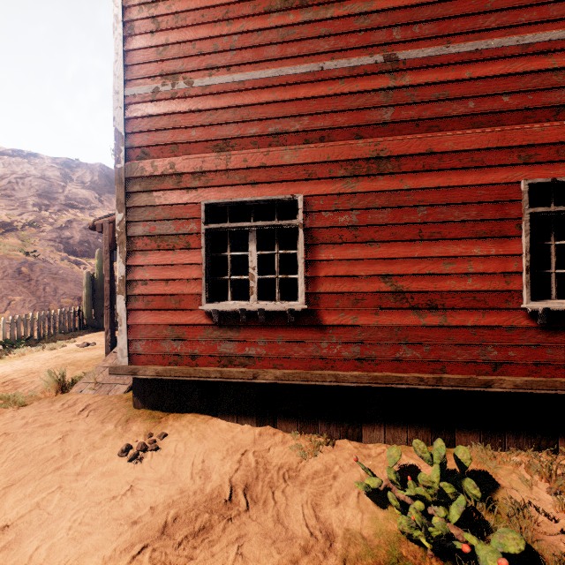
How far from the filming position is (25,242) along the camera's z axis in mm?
19891

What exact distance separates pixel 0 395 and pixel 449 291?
23.9 ft

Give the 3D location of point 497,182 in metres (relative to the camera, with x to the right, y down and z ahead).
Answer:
(2.57, -1.20, 3.38)

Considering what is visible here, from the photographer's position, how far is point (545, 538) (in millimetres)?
2328

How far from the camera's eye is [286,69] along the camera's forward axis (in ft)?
12.3

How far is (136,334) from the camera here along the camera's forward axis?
13.5ft

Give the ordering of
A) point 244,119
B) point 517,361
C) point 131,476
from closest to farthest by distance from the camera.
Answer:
1. point 131,476
2. point 517,361
3. point 244,119

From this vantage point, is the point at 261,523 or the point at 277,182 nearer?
the point at 261,523

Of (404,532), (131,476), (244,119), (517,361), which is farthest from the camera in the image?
(244,119)

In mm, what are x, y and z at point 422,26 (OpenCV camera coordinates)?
(1743, -3184, 3520)

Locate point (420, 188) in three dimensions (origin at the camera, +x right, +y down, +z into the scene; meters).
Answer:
(1.72, -1.17, 3.52)

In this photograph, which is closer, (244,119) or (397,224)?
(397,224)

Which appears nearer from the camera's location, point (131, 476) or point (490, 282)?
point (131, 476)

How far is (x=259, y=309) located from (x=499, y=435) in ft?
11.1

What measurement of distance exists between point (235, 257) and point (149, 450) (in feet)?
21.0

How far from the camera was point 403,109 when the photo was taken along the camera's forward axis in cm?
355

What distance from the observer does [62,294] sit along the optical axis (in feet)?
46.5

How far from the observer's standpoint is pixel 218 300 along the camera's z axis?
4121mm

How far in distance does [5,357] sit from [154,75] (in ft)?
26.9

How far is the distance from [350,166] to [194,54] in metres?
2.73

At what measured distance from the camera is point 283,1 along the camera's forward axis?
12.4ft

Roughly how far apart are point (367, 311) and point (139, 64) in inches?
188

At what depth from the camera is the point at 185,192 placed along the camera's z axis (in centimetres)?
400
